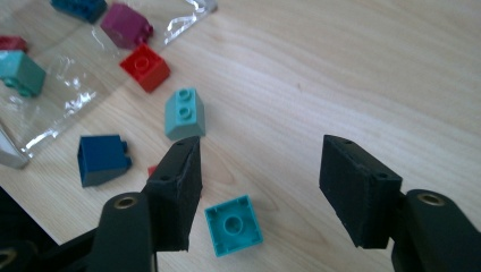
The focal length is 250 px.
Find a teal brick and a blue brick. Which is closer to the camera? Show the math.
Teal brick: at (22, 75), depth ≈ 22.8 cm
Blue brick: at (236, 234), depth ≈ 16.4 cm
Comparison: 16.4 < 22.8
Answer: blue brick
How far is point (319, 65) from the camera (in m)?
0.23
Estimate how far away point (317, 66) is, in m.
0.23
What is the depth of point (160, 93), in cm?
23.5
